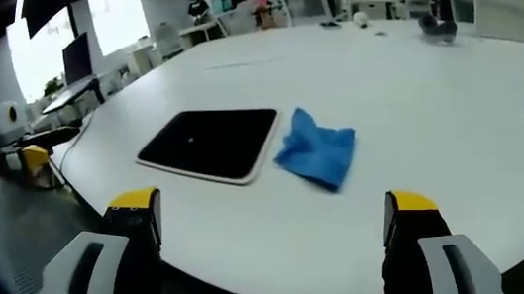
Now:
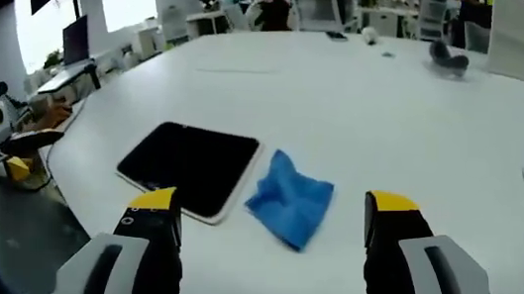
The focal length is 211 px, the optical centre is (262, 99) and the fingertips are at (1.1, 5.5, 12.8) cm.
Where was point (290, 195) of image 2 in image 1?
[316, 143]
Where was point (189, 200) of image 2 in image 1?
[217, 169]
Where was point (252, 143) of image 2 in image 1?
[270, 112]
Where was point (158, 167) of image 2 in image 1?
[180, 149]
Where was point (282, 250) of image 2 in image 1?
[317, 194]
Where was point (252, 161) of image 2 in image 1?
[272, 128]
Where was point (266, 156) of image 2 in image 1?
[286, 118]
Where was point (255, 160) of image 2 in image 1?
[275, 126]
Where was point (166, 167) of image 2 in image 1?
[188, 148]
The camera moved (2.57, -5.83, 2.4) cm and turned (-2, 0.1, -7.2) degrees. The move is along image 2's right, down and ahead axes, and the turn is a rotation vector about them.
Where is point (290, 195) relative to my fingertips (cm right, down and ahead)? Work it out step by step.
Match in image 1: (316, 143)
Lens distortion: too large to triangulate
Depth by eye ≈ 22.1 cm
Right of the camera ≈ 3.2 cm
Down from the camera ≈ 11.0 cm
From the fingertips = (right, down, depth) - fingertips = (3.2, 11.0, 22.1) - (1.1, 5.5, 12.8) = (2.1, 5.5, 9.3) cm
Between the fingers? no
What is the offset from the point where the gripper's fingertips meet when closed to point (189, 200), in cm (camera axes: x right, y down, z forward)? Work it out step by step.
Match in image 1: (217, 169)
Lens distortion: too large to triangulate
Depth by eye ≈ 24.0 cm
Right of the camera ≈ -9.5 cm
Down from the camera ≈ 13.1 cm
From the fingertips = (right, down, depth) - fingertips = (-9.5, 13.1, 24.0) - (1.1, 5.5, 12.8) = (-10.6, 7.6, 11.2) cm
Between the fingers? no
